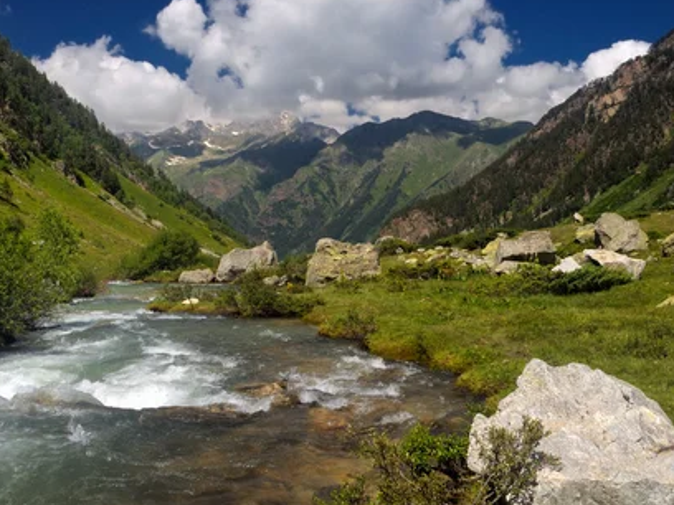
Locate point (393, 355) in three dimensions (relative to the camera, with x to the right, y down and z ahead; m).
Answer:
(3.25, 6.08, 31.13)

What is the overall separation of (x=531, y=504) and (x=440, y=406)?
11.4 metres

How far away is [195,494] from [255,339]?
24.4m

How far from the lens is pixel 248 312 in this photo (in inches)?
1954

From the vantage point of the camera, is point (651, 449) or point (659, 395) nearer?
point (651, 449)

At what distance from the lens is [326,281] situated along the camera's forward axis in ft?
217

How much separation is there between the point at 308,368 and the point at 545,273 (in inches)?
1004

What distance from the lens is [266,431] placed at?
18361 mm

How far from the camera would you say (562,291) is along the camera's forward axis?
41.2 m

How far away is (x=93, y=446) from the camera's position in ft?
53.5

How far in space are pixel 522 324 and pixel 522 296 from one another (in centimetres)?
1102

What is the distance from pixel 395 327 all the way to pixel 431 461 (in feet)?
74.7

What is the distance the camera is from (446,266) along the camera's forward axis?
203ft

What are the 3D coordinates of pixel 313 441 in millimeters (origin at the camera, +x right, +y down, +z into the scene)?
(-840, 6336, 17446)

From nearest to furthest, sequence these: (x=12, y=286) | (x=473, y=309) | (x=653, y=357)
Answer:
(x=653, y=357)
(x=12, y=286)
(x=473, y=309)

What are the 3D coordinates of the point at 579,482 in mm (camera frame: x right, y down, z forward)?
(4372, 4218, 10068)

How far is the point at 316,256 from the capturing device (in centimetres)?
7085

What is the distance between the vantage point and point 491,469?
10282 mm

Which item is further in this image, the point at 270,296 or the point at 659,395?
the point at 270,296

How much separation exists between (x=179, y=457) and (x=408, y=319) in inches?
944

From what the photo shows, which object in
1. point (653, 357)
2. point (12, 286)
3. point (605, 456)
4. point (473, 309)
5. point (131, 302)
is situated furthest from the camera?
point (131, 302)

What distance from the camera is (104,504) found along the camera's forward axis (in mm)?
12781

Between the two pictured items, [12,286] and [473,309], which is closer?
[12,286]
